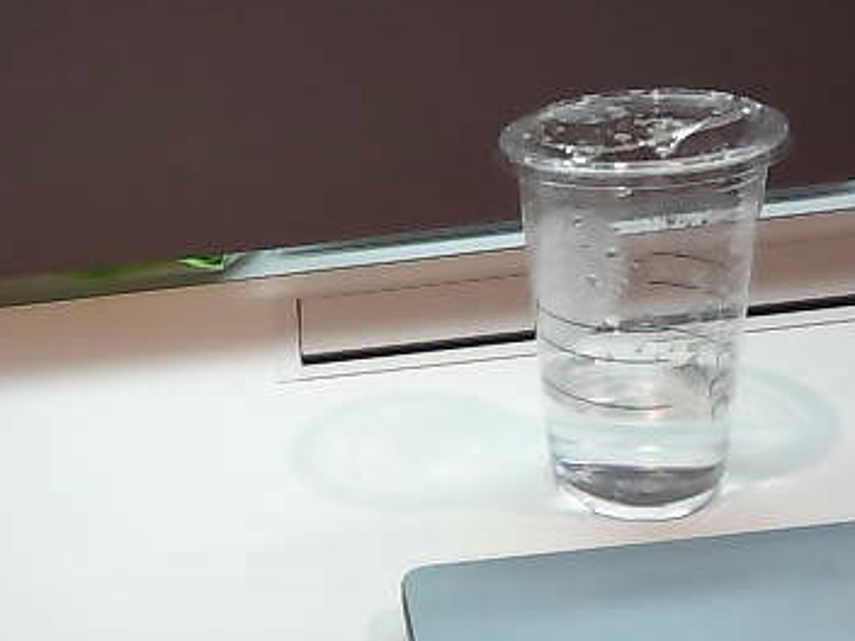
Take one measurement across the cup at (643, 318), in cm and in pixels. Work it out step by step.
Physical size ≈ 16.0 cm
Opposite edges: (643, 91), (643, 518)
Apparent size = 518 - 91 = 427 px
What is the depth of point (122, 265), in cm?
70.4
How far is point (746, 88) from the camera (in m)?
0.648
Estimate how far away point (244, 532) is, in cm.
44.4
